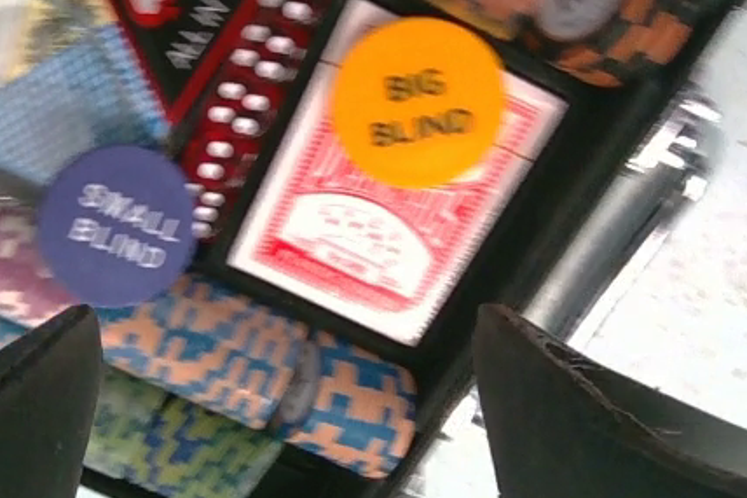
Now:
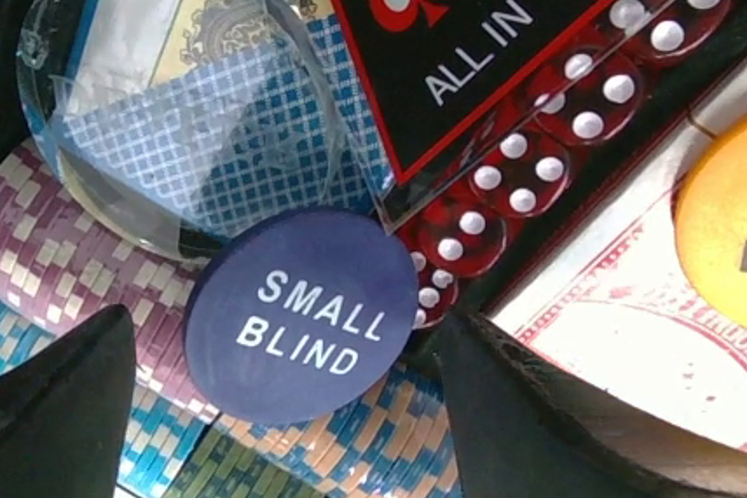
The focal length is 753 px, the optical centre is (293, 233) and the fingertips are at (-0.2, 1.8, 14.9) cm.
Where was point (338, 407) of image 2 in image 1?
[154, 295]
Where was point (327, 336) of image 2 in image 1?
[137, 236]
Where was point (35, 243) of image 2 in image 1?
out of view
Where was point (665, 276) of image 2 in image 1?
[340, 162]
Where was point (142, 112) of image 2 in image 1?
out of view
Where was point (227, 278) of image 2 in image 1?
[58, 198]
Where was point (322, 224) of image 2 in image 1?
[123, 152]
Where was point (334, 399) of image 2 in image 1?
[150, 287]
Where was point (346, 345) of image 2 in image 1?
[153, 244]
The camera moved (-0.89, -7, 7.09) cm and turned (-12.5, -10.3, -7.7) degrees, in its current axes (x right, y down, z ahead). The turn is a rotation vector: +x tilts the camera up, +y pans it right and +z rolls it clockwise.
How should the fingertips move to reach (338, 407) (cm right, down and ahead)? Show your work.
Match in image 1: (154, 295)
Lens distortion: small
Corrected for the turn = (154, 295) rotated by (12.5, 10.3, 7.7) degrees = (295, 120)
Shift in y = 120 - 407 = -287 px
Pixels from centre = 120 - 233 = -113 px
Depth = (focal length * move down - pixels from centre * move ahead) / shift = (753 * (-7) - (-113) * 7.09) / (-287) = (-5271 - (-801.17)) / (-287) = -4469.83 / (-287) = 15.6 cm
Right of the camera = (x - centre x) * depth / focal length = (338 - 293) * 15.6 / 753 = 0.9 cm
Down from the camera = (y - centre y) * depth / focal length = (407 - 233) * 15.6 / 753 = 3.6 cm
Offset = (right, down, depth) - fingertips = (0.9, 3.6, 15.6) - (-0.2, 1.8, 14.9) = (1.1, 1.8, 0.7) cm
If I closed now, would that point be between the fingertips? maybe
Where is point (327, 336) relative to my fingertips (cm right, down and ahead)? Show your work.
Match in image 1: (137, 236)
Lens distortion: small
Corrected for the turn = (137, 236) rotated by (12.5, 10.3, 7.7) degrees = (285, 59)
Shift in y = 59 - 336 = -277 px
Pixels from centre = 59 - 233 = -174 px
Depth = (focal length * move down - pixels from centre * move ahead) / shift = (753 * (-7) - (-174) * 7.09) / (-277) = (-5271 - (-1233.66)) / (-277) = -4037.34 / (-277) = 14.6 cm
Right of the camera = (x - centre x) * depth / focal length = (327 - 293) * 14.6 / 753 = 0.7 cm
Down from the camera = (y - centre y) * depth / focal length = (336 - 233) * 14.6 / 753 = 2.0 cm
Offset = (right, down, depth) - fingertips = (0.7, 2.0, 14.6) - (-0.2, 1.8, 14.9) = (0.9, 0.2, -0.3) cm
If I closed now, would that point be between the fingertips? yes
